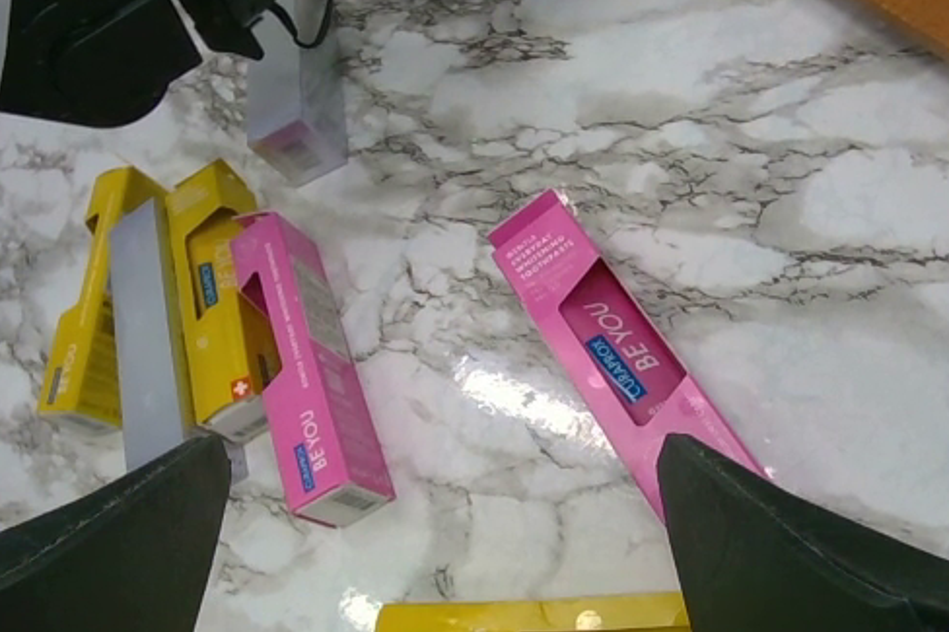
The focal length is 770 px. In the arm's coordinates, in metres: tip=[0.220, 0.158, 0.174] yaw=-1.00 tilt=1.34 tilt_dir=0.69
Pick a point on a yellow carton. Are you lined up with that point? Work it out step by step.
Yellow carton: at (82, 372)
Going straight down, the gripper lands at: (651, 571)
Error right in the image ≈ -0.293 m
Error up in the image ≈ 0.124 m
Image right, in the arm's axes = (cos(yaw), sin(yaw)) = (cos(-1.00), sin(-1.00)) = (0.540, -0.841)
Image up, in the arm's axes = (-sin(yaw), cos(yaw)) = (0.841, 0.540)
Move = error right × image right + error up × image up = -0.293 × (0.540, -0.841) + 0.124 × (0.841, 0.540) = (-0.054, 0.313) m
Goal = tip + move = (0.220, 0.158) + (-0.054, 0.313) = (0.166, 0.471) m
Distance to move = √((-0.054)² + 0.313²) = 0.318 m
Lined up (within 0.02 m)? 0.318 ≥ 0.02, so no
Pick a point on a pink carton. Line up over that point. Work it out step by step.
Pink carton: at (640, 391)
Going straight down, the gripper lands at: (651, 571)
Error right in the image ≈ 0.010 m
Error up in the image ≈ 0.059 m
Image right, in the arm's axes = (cos(yaw), sin(yaw)) = (cos(-1.00), sin(-1.00)) = (0.540, -0.841)
Image up, in the arm's axes = (-sin(yaw), cos(yaw)) = (0.841, 0.540)
Move = error right × image right + error up × image up = 0.010 × (0.540, -0.841) + 0.059 × (0.841, 0.540) = (0.055, 0.023) m
Goal = tip + move = (0.220, 0.158) + (0.055, 0.023) = (0.275, 0.181) m
Distance to move = √(0.055² + 0.023²) = 0.060 m
Lined up already (within 0.02 m)? 0.060 ≥ 0.02, so no
